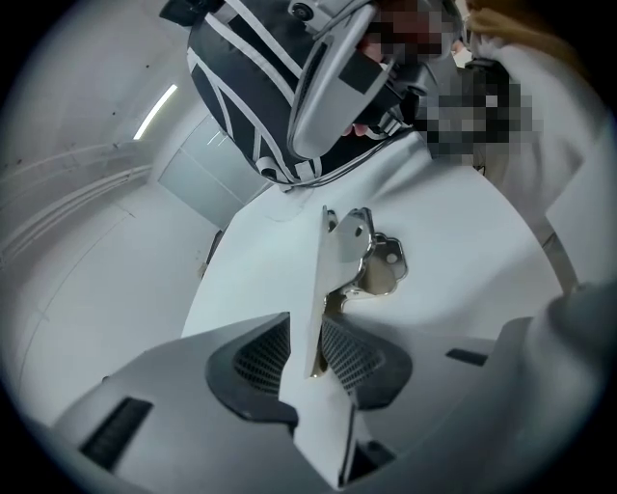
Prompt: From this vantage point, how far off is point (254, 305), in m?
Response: 0.179 m

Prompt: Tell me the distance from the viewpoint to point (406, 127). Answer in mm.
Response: 165 mm

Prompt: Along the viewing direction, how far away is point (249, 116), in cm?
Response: 15.7 cm

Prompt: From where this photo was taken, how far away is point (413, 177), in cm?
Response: 13.4 cm

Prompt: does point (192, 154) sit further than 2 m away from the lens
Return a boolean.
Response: true

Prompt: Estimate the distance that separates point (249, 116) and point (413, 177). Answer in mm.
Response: 229 mm

